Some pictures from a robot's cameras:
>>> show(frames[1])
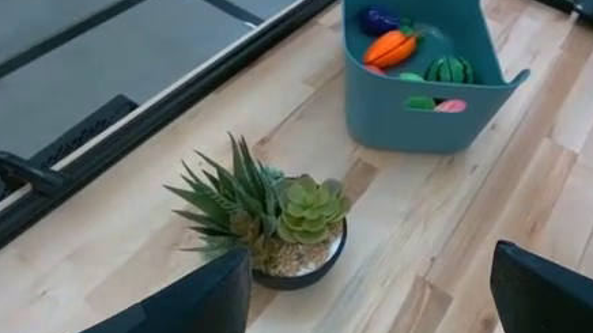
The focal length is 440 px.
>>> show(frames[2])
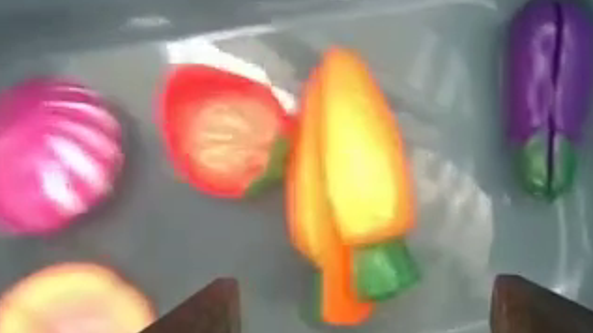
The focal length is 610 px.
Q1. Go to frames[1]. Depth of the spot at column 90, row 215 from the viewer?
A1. 44.0 cm

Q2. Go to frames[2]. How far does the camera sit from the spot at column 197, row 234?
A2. 23.2 cm

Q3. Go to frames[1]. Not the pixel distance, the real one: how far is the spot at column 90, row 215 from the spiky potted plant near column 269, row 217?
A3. 20.5 cm

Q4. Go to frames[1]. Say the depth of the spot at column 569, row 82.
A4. 59.3 cm

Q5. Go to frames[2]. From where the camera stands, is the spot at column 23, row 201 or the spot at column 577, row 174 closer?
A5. the spot at column 23, row 201

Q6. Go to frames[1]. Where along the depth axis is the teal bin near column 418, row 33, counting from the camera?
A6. 59.6 cm

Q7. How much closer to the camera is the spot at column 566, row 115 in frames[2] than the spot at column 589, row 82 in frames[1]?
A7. 37.3 cm

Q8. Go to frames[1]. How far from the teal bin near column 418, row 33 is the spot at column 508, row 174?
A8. 23.1 cm

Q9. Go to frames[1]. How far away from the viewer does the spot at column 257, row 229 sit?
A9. 33.1 cm

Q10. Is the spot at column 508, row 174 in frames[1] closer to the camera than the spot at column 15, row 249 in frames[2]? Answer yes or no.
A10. no

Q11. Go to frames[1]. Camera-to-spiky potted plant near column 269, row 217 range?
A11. 34.1 cm

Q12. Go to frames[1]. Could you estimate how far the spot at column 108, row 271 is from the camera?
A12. 40.5 cm

